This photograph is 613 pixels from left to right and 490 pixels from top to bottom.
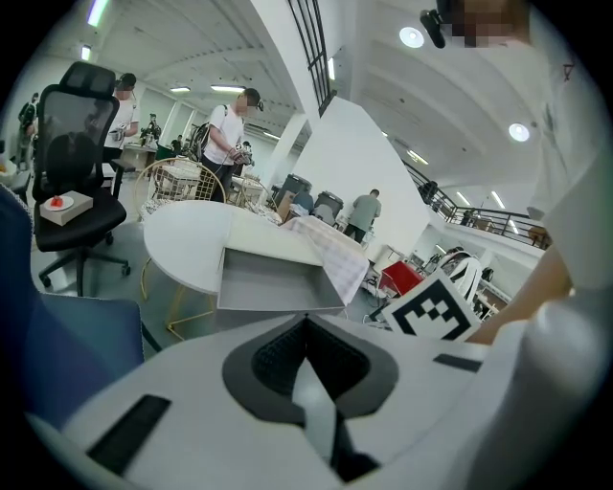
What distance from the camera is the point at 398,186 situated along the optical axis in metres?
3.25

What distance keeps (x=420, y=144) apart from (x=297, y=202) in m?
7.07

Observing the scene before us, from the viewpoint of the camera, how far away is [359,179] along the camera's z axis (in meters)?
3.36

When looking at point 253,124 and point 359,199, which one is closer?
point 359,199

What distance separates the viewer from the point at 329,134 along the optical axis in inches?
124.72

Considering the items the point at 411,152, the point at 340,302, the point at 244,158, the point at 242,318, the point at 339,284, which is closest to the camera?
the point at 242,318

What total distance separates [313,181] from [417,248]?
577.3 centimetres

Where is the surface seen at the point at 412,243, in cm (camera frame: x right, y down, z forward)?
(299.3, -4.6, 356.9)

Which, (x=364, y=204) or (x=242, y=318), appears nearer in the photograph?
(x=242, y=318)

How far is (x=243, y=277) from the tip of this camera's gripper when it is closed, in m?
0.22

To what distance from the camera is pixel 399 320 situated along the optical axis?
0.11 m

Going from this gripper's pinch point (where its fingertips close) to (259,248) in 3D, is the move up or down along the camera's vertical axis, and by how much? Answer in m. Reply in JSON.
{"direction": "up", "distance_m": 0.047}

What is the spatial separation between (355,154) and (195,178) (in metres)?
3.48

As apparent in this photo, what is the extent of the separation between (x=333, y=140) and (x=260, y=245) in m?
4.04

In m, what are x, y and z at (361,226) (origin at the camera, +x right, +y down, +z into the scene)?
(1.294, -0.446, 3.269)

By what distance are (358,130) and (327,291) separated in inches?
168.01

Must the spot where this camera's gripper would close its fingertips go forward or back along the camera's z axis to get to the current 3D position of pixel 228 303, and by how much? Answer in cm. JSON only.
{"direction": "forward", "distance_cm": 10.4}

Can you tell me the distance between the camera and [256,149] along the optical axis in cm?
520.7

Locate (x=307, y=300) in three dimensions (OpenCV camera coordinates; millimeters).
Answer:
(3, 129, 326)

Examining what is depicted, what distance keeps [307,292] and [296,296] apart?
4.2 cm

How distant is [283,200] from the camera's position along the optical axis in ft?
9.64

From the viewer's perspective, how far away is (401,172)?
3.14 m

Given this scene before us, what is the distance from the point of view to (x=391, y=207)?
341.8cm

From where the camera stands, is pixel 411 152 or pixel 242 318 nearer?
pixel 242 318

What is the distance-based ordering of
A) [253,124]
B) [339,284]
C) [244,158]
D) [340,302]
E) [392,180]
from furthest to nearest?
[253,124] → [392,180] → [244,158] → [339,284] → [340,302]

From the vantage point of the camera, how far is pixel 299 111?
241.0cm

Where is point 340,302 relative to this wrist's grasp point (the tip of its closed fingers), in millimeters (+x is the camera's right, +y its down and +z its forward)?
(66, 72, 188)
